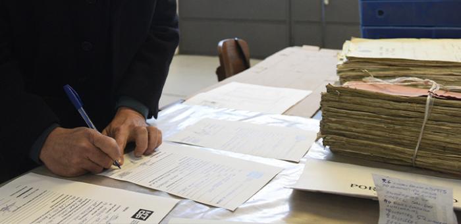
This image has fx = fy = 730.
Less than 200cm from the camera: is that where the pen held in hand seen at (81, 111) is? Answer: yes
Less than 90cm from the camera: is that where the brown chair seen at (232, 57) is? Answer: no
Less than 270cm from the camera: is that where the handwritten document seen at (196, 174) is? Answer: yes
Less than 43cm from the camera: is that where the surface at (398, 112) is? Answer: no
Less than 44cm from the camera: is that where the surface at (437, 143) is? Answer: no
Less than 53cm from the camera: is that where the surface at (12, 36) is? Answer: no
